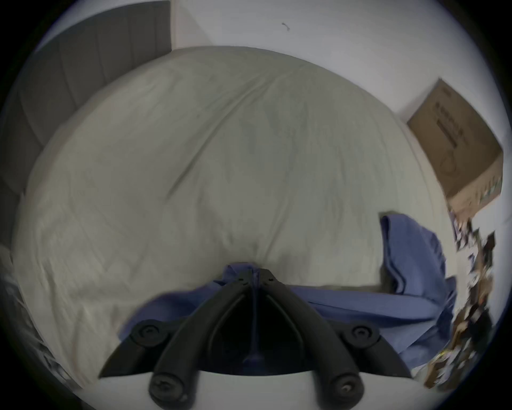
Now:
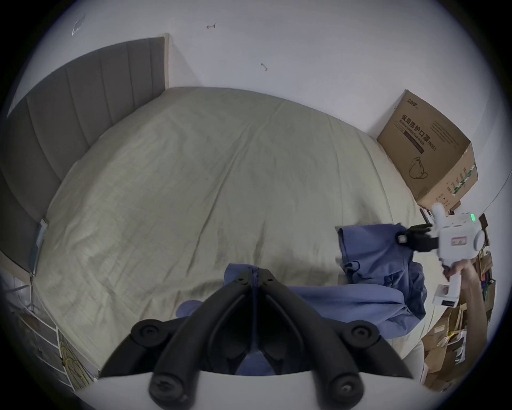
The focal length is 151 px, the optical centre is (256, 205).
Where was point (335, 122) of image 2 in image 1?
[366, 94]
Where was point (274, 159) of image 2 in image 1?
[303, 104]
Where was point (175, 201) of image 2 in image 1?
[140, 148]
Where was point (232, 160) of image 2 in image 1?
[241, 97]
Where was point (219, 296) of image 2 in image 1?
on the gripper
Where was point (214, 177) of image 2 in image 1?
[210, 113]
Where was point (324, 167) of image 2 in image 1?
[368, 130]
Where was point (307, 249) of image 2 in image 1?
[364, 246]
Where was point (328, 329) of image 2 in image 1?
on the gripper
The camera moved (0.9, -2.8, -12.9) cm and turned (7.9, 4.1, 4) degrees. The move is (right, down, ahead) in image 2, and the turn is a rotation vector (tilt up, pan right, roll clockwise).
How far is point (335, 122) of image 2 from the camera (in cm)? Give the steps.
Same point in image 1: (366, 94)
Lens distortion: too large to triangulate
Estimated depth ≈ 71.1 cm
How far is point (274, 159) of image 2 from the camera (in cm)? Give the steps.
Same point in image 1: (303, 104)
Lens distortion: too large to triangulate
Estimated depth ≈ 37.0 cm
